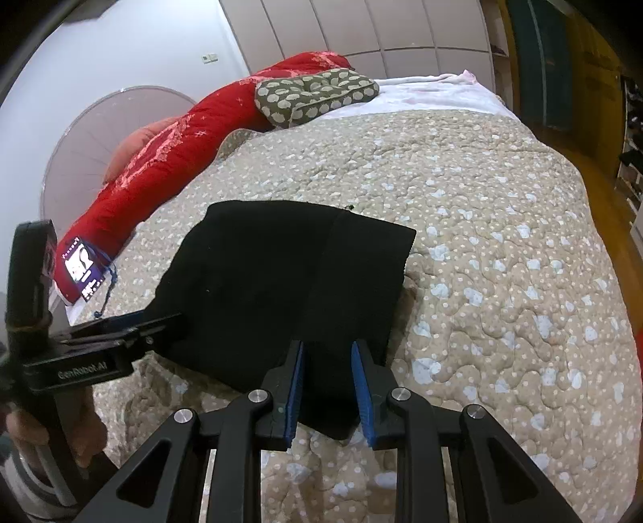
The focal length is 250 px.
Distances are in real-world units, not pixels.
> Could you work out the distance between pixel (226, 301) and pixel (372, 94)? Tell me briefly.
Straight line: 85.5 centimeters.
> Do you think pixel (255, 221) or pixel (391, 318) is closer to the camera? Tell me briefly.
Closer: pixel (391, 318)
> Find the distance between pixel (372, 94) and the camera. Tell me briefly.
65.0 centimeters, roughly.
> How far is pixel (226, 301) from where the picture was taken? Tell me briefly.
Maybe 16.1 centimeters.
